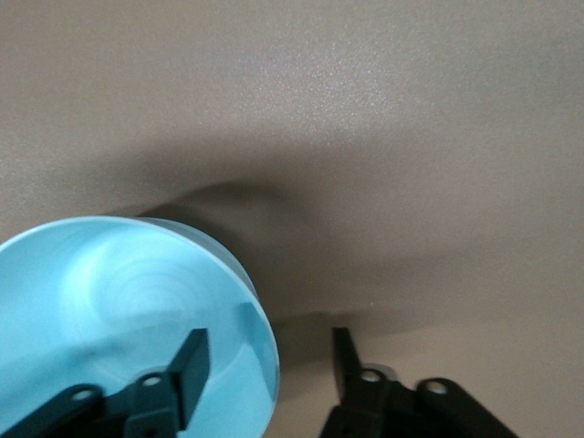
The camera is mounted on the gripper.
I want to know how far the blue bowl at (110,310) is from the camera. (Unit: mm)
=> Around 171 mm
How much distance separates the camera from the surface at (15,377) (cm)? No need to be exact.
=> Around 15 cm
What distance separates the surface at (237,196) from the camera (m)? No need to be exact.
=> Around 0.16 m
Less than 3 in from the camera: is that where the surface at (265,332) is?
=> No
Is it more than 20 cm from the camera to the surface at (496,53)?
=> No
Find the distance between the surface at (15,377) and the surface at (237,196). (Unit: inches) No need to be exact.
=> Around 5 in
